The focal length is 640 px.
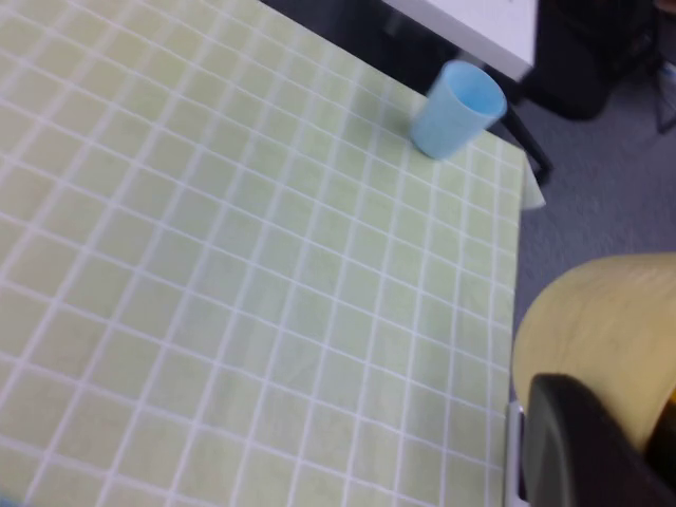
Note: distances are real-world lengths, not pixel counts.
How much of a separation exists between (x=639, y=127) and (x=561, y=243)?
121.5 cm

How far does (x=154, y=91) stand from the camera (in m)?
0.652

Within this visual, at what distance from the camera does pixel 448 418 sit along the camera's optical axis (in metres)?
0.574

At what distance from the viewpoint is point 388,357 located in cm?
58.4

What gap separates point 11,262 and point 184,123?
23.0 centimetres

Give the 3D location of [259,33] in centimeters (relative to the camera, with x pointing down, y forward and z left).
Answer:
(-27.5, 78.5, 9.8)

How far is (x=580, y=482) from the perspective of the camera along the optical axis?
3.07 inches

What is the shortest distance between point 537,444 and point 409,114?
2.451ft

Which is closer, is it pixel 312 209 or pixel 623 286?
pixel 623 286

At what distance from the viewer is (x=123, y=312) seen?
49.9 centimetres

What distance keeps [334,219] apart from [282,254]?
0.082 meters

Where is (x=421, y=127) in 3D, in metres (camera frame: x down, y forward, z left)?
(-0.159, 0.773, -0.098)

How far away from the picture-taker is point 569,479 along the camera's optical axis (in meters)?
0.080

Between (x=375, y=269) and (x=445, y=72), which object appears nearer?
(x=375, y=269)

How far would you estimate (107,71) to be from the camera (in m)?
0.639

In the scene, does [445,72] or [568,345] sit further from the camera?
[445,72]

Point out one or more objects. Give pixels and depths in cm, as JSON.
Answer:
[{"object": "light blue cup", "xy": [456, 109], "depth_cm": 71.7}]

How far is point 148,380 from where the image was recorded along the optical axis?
47.7 centimetres
